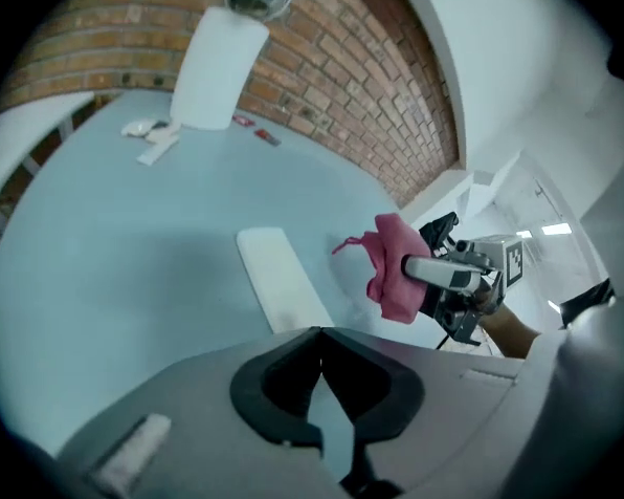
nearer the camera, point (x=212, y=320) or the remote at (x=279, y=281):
point (x=212, y=320)
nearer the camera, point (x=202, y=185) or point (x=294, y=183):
point (x=202, y=185)
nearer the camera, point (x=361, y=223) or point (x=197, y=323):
point (x=197, y=323)
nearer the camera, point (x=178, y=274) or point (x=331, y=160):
point (x=178, y=274)
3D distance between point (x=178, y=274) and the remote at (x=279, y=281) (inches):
3.8
